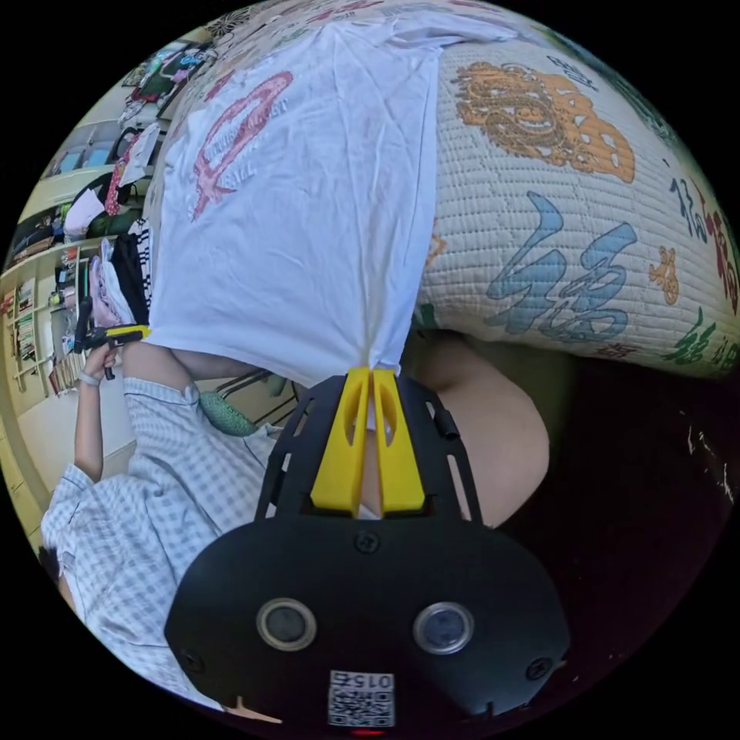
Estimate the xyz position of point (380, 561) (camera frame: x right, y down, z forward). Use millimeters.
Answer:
(3, 44, 40)

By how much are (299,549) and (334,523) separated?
12 mm

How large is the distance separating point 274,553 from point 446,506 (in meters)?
0.050

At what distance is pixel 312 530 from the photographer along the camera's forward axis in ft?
0.153

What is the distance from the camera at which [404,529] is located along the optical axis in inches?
1.86

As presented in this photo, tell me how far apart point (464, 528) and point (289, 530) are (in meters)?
0.046

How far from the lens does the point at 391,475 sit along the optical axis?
0.066 m

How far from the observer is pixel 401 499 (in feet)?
0.194

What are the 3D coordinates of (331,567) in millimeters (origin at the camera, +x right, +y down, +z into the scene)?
(-9, 45, 39)

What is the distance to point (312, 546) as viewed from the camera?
4.3cm

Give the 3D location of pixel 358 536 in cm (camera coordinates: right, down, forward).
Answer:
(-0.2, 4.0, 4.6)

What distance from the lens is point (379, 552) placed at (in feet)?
0.138

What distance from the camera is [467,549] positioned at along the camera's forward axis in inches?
1.61

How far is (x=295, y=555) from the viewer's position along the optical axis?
0.134 feet

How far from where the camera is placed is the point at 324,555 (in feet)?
0.136
